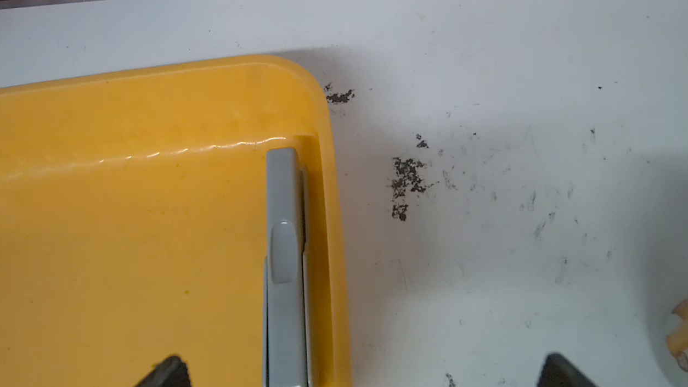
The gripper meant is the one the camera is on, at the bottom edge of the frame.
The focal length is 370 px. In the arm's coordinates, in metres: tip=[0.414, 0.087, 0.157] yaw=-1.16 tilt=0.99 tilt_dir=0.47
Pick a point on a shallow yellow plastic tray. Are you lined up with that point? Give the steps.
Shallow yellow plastic tray: pixel (54, 216)
Where the gripper would land, going straight down: (384, 383)
Error right in the picture ≈ -0.244 m
Error up in the picture ≈ 0.099 m
Picture right, in the arm's axes = (cos(yaw), sin(yaw)) = (cos(-1.16), sin(-1.16)) = (0.399, -0.917)
Picture up, in the arm's axes = (-sin(yaw), cos(yaw)) = (0.917, 0.399)
Move = error right * picture right + error up * picture up = -0.244 * (0.399, -0.917) + 0.099 * (0.917, 0.399) = (-0.007, 0.263) m
Goal = tip + move = (0.414, 0.087) + (-0.007, 0.263) = (0.407, 0.350) m
Distance to move = sqrt((-0.007)^2 + 0.263^2) = 0.263 m
Lined up (within 0.02 m)? 0.263 >= 0.02, so no
